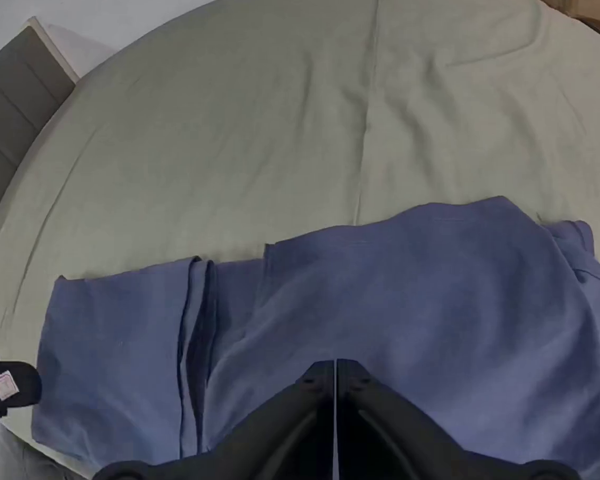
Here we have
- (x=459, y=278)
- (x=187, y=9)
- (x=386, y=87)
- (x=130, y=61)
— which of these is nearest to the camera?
(x=459, y=278)

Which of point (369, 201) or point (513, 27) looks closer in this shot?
point (369, 201)

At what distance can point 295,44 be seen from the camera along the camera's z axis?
14.60 inches

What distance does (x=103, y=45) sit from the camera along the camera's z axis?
2.759ft

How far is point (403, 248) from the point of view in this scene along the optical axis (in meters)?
0.165

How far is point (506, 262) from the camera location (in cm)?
13.6

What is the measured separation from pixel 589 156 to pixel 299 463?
0.298 meters

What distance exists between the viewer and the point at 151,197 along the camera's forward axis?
0.291 metres

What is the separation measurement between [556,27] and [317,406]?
0.578 m

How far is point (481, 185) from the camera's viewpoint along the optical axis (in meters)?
0.188

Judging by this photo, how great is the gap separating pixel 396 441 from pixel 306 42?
44.7 centimetres

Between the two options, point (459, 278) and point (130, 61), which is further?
point (130, 61)

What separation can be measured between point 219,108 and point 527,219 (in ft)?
1.096

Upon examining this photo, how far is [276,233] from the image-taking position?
21.9 centimetres

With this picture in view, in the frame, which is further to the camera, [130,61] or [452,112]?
[130,61]

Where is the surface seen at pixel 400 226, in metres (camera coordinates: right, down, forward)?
(0.061, -0.008, 0.175)

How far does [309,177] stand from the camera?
0.775ft

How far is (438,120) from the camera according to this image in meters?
0.227

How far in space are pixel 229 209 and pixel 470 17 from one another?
0.441 m

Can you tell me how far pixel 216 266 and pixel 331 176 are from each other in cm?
11.1

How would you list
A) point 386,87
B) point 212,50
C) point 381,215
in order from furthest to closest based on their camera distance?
1. point 212,50
2. point 386,87
3. point 381,215

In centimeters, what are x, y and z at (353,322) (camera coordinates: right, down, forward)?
(2.7, 4.3, 14.9)

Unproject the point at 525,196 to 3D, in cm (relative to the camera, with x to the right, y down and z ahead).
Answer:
(16.1, -3.2, 17.3)
